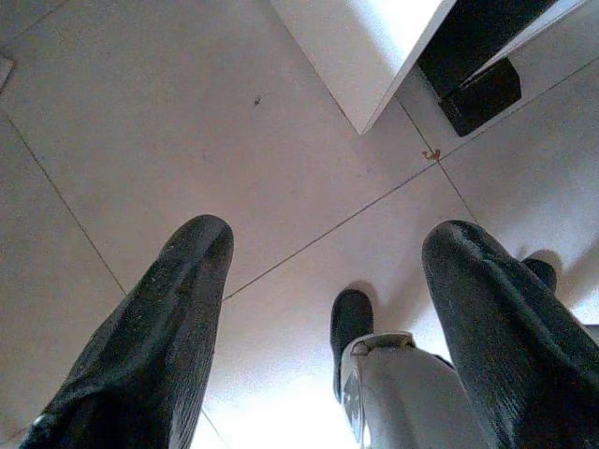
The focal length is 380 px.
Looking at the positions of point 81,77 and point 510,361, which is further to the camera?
point 81,77

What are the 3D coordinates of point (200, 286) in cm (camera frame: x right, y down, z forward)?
(-2.0, 1.3, 7.5)

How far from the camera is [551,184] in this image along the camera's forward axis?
0.621 meters

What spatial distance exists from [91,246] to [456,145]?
638 mm

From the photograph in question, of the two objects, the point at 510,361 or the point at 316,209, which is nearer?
the point at 510,361

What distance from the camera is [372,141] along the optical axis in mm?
614

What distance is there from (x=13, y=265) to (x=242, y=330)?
411mm

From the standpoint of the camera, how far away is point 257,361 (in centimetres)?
62.6

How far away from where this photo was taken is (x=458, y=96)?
1.982 ft

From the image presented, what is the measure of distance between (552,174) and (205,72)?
0.600 meters

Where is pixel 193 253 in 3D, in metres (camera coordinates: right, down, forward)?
(-0.023, 0.006, 0.080)

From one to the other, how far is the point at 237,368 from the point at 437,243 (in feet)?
1.965

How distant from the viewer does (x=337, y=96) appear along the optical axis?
593 millimetres

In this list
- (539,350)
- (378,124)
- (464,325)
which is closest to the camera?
(539,350)

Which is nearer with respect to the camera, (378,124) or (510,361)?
(510,361)

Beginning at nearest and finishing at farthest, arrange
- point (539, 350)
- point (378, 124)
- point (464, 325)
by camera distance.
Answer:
point (539, 350) → point (464, 325) → point (378, 124)

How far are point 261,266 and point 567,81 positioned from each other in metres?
0.585

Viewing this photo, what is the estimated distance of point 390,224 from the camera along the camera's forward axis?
62.7cm

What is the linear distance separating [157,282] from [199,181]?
0.585m

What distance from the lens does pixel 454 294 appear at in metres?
0.086

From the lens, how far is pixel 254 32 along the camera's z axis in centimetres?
63.1

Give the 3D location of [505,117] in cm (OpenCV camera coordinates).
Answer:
(33.5, -17.3, 62.1)

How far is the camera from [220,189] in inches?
24.75
